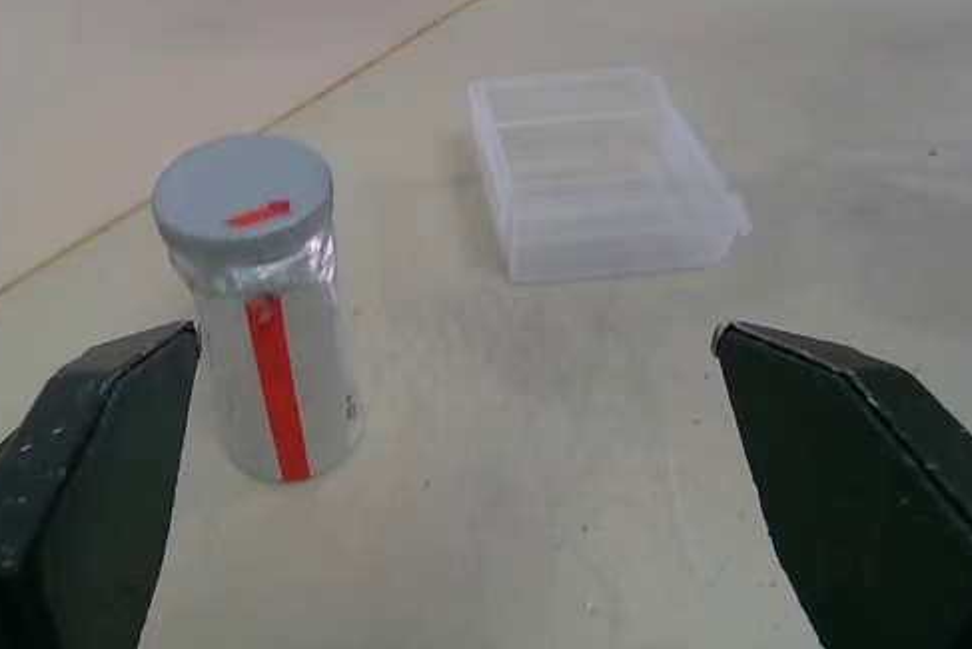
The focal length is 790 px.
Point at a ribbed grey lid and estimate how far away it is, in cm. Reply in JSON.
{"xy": [240, 200], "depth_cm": 20.2}
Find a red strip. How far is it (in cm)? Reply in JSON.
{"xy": [268, 330], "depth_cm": 21.6}
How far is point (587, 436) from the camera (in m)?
0.264
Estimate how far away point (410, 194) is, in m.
0.359
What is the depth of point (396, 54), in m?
0.459
